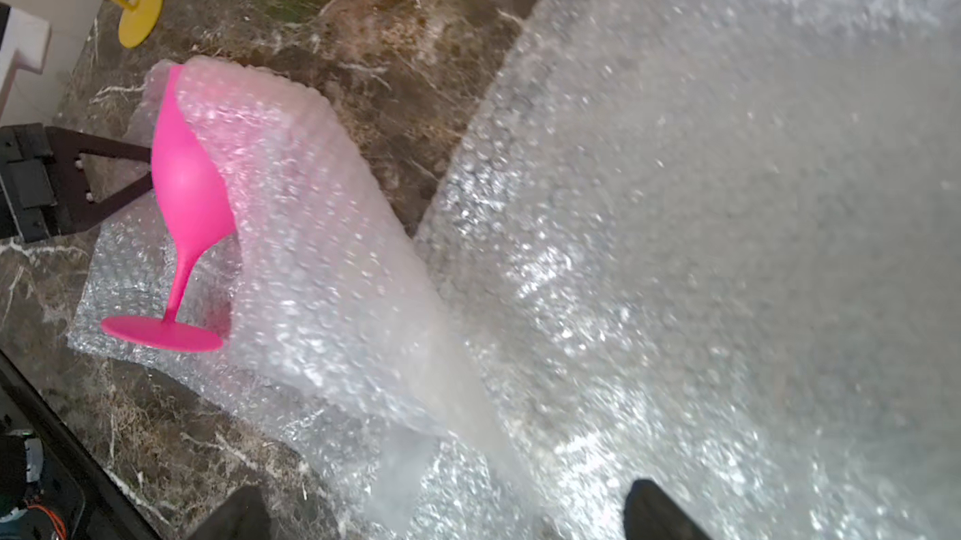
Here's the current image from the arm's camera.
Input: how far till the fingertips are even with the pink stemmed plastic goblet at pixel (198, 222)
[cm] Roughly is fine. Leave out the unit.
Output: 21
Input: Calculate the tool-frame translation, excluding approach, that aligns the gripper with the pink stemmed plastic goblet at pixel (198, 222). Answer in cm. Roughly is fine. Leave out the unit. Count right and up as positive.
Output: (-16, -3)
